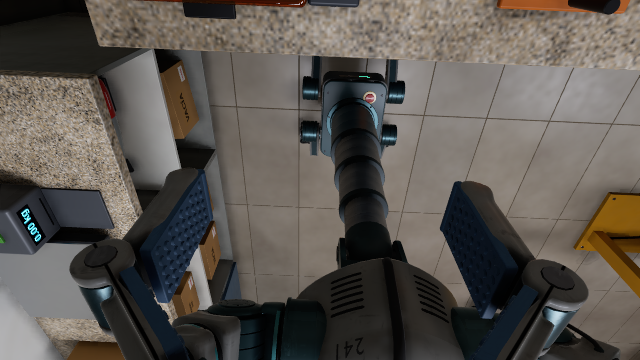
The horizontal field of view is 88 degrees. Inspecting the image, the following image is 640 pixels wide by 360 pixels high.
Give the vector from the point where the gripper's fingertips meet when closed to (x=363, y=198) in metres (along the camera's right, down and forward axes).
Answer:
(0.100, 0.036, 0.651)

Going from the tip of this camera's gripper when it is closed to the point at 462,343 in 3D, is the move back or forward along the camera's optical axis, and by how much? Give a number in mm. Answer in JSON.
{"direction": "forward", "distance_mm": 328}

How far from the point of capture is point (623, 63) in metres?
0.648

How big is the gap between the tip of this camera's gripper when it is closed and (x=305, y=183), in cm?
178.6

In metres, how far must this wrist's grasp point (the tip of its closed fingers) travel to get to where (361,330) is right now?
0.367

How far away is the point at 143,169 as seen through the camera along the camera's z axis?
4.308 ft

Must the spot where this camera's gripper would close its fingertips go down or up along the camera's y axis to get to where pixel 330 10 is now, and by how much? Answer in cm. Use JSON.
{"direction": "up", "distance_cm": 31.9}

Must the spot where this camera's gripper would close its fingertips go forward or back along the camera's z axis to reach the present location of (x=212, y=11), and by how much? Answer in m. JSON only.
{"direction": "forward", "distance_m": 0.373}

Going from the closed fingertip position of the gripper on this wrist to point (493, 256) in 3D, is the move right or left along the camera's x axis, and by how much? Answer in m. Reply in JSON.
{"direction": "right", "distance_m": 0.048}

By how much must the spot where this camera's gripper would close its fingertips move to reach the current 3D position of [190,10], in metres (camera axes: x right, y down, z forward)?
(-0.202, -0.267, 0.373)

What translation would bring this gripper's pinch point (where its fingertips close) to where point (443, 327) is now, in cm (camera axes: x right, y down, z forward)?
(17.0, 19.9, 33.0)

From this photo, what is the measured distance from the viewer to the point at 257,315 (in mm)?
503

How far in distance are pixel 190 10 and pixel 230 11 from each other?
6.2cm

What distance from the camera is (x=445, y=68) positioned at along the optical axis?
1.538 meters

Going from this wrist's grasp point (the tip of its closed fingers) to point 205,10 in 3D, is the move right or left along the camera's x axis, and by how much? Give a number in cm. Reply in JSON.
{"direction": "left", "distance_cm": 17.9}

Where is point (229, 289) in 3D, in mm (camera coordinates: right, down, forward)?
(-542, 656, 1991)

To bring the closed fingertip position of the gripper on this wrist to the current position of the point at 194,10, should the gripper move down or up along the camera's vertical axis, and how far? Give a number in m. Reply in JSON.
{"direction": "up", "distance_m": 0.267}

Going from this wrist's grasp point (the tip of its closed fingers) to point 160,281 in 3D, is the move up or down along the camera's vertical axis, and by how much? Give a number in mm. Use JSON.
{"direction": "down", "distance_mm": 23}

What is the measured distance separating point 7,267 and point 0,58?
1.892ft

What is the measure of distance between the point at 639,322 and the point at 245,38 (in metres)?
3.498
